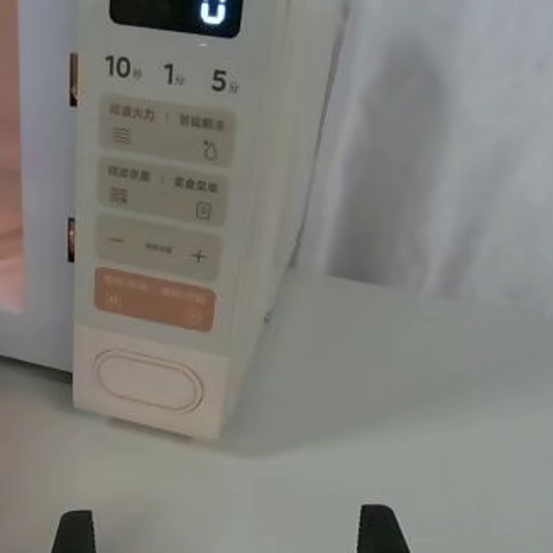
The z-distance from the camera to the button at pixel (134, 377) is 0.339 m.
